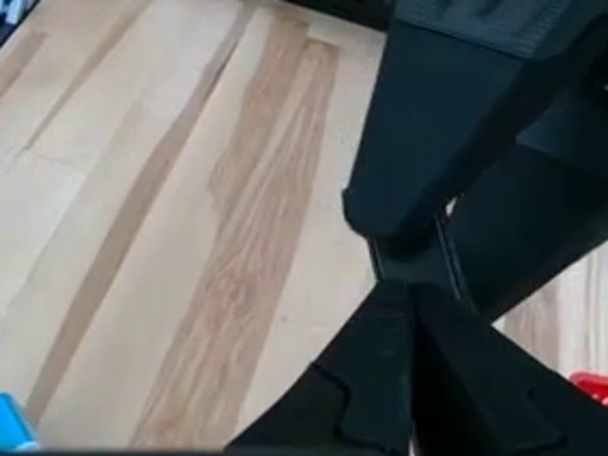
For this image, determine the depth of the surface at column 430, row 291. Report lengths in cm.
I'd say 10.1 cm.
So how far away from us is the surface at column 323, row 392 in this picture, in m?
Its depth is about 0.070 m.
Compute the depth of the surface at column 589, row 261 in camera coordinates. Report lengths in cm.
Its depth is about 44.2 cm.
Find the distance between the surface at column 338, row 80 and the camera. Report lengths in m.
About 0.498 m from the camera.
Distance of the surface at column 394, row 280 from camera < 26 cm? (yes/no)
yes
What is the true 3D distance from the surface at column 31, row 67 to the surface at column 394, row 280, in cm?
~42.0 cm
